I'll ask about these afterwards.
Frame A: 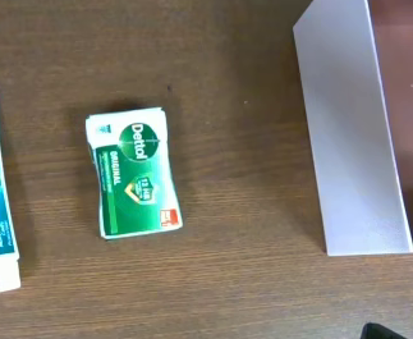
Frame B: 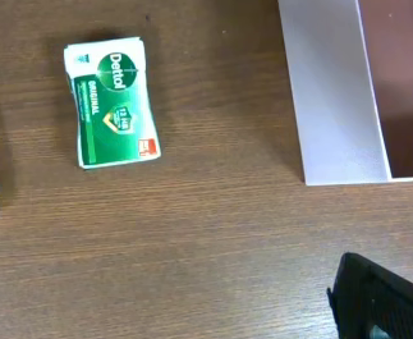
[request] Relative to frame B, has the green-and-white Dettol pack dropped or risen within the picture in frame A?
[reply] dropped
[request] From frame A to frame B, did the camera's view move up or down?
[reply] down
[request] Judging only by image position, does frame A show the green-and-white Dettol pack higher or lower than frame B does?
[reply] lower
